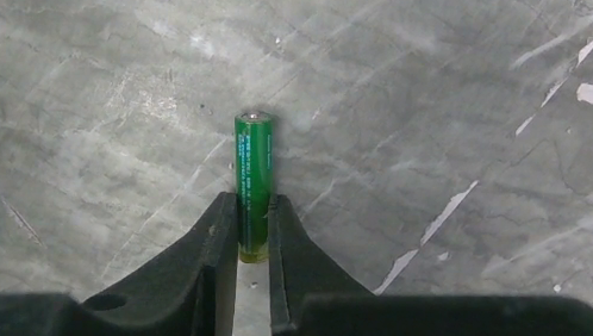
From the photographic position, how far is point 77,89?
0.143 m

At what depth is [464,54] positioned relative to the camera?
5.41 inches

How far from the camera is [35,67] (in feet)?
0.461

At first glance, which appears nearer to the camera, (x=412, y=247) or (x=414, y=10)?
(x=414, y=10)

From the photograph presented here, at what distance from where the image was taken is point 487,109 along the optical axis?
5.61 inches

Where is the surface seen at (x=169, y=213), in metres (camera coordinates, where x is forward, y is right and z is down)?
(0.156, -0.039, 0.014)

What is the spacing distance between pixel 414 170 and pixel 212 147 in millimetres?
58

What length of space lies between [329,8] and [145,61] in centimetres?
5.2

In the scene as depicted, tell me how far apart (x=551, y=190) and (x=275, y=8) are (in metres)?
0.093

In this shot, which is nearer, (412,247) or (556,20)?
(556,20)

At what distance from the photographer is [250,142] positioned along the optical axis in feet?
0.456

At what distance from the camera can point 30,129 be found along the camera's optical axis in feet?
0.483

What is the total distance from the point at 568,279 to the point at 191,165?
0.389 ft

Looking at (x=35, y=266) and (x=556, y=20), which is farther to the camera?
(x=35, y=266)

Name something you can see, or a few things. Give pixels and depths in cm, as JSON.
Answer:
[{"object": "green battery", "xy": [253, 166], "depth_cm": 14.1}]

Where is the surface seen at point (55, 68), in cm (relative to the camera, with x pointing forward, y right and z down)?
(14.0, -6.8, -2.8)

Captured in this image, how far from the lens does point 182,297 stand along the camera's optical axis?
2.94 inches

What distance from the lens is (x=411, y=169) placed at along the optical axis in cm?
14.9
